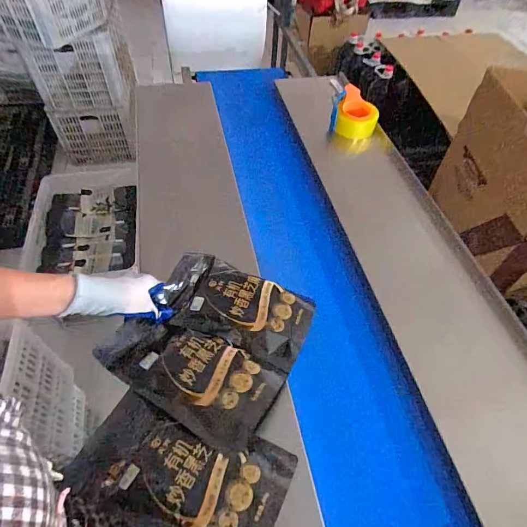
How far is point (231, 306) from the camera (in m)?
0.581
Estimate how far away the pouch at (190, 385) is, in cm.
52.3
